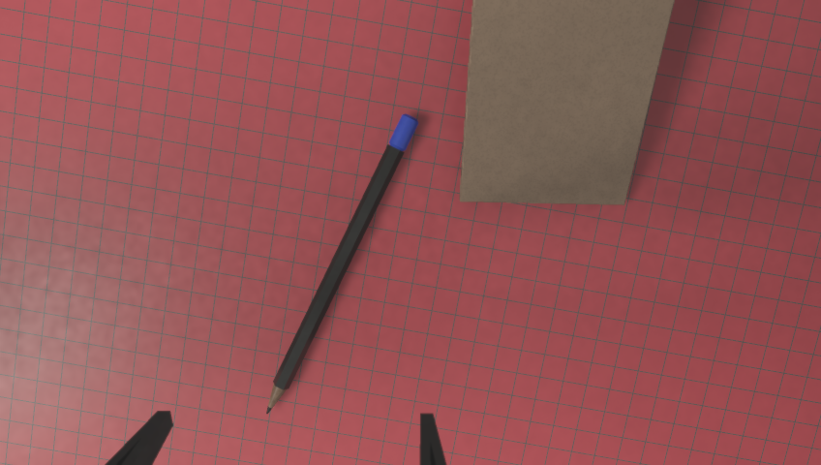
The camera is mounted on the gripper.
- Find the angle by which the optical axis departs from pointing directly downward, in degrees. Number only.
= 7
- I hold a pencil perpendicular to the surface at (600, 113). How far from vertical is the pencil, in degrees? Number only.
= 25
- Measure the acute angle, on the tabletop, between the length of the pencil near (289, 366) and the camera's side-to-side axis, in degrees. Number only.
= 64
